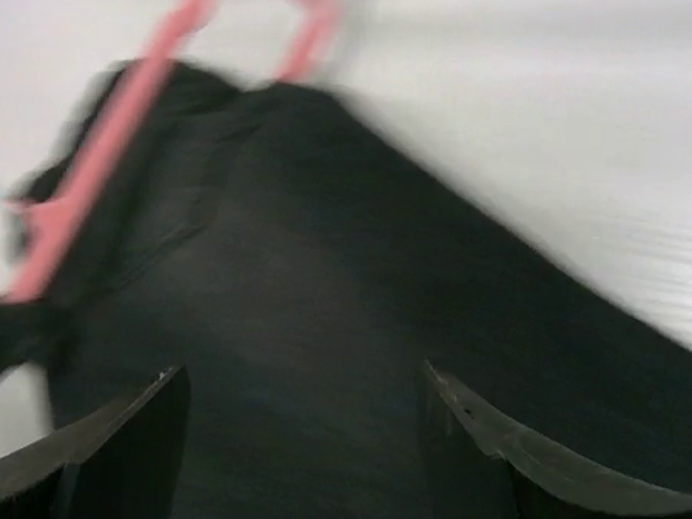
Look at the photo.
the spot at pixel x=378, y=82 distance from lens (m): 0.372
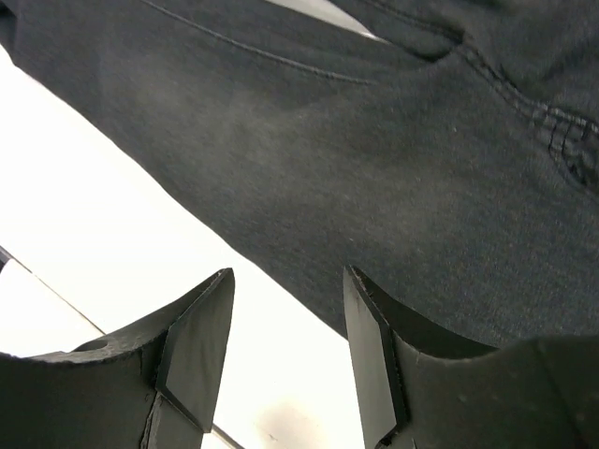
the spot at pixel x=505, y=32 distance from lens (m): 0.220
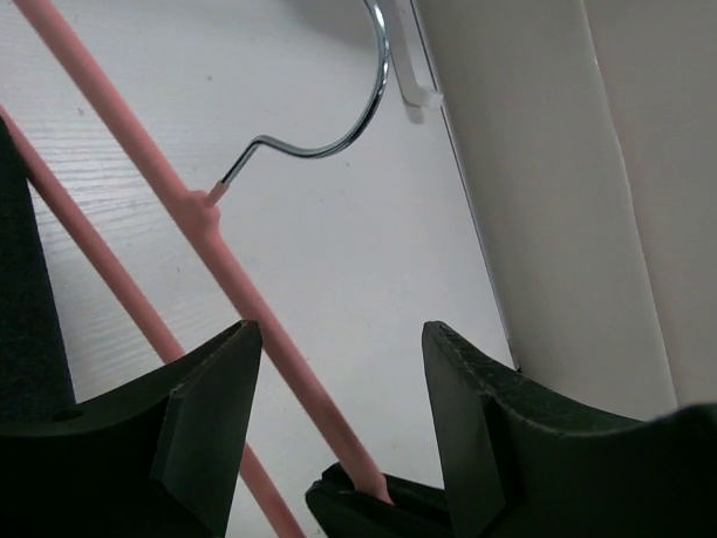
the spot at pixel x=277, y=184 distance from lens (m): 0.315
